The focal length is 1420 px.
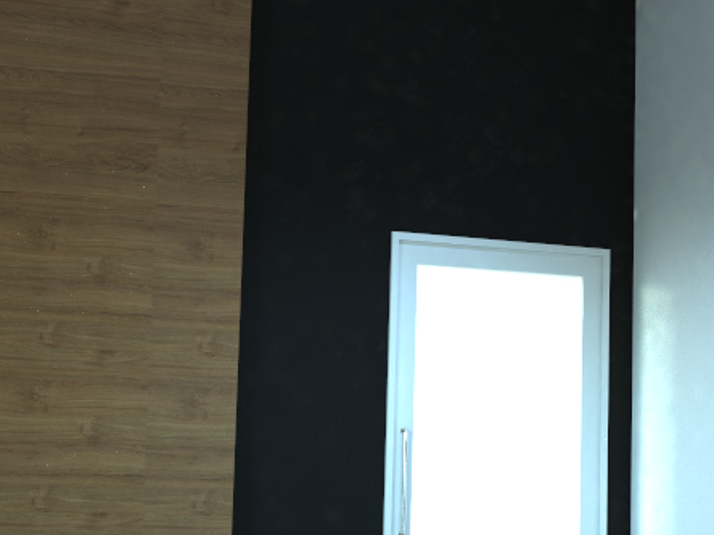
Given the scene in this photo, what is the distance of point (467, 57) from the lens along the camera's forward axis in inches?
283

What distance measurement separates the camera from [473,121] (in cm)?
717

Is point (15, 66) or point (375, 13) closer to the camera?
point (15, 66)

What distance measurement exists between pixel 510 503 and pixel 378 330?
1095 mm

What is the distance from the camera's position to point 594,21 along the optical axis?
295 inches

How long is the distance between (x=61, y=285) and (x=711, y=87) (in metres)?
3.21

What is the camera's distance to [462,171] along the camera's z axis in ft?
23.4

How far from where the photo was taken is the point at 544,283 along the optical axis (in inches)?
286

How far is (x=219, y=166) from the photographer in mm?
6519

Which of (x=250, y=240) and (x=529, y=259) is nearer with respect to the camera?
(x=250, y=240)

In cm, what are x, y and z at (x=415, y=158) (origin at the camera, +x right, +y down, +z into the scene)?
(28, -53, 703)

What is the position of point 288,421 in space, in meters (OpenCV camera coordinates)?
(-0.32, 0.72, 6.64)

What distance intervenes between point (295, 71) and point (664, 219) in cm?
198

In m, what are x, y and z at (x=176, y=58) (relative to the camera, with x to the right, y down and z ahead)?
(-0.83, -0.96, 6.48)

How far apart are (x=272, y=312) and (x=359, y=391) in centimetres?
57

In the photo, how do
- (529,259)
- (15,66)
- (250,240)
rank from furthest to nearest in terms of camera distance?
1. (529,259)
2. (250,240)
3. (15,66)

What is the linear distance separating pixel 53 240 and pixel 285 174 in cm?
119

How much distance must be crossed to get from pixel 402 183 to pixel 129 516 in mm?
2090

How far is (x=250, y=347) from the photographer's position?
6.60 meters

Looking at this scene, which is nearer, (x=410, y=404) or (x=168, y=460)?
(x=168, y=460)

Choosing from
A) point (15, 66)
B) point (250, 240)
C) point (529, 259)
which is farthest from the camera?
point (529, 259)

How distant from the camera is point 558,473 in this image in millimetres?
7205

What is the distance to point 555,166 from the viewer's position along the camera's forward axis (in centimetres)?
733
